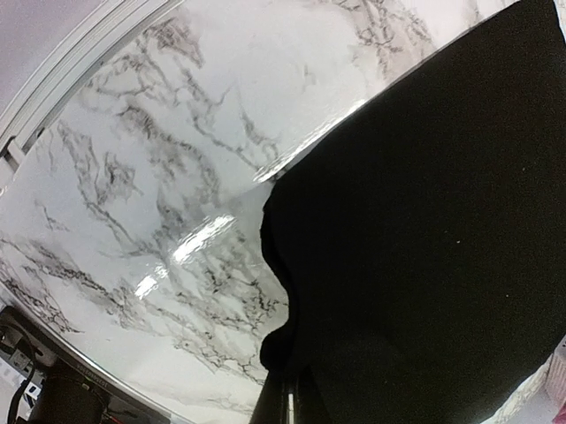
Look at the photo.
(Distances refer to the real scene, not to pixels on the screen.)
Input: Measure the straight-line distance from the spot at (245, 54) to the spot at (419, 178). Reply in plain English.
Output: ~15.4 centimetres
Input: From where the camera is, is the spot at (419, 178) the more distant one compared to the spot at (245, 54)?
Output: yep
Input: i need the depth for the spot at (183, 290)
Reply in plain English.
Output: Looks like 20.2 centimetres.
Input: Report the depth value at the spot at (166, 154). Reply in plain English.
Output: About 17.2 centimetres from the camera.
Input: depth from camera for the spot at (141, 252)
Reply in plain English.
Output: Looks like 18.6 centimetres.
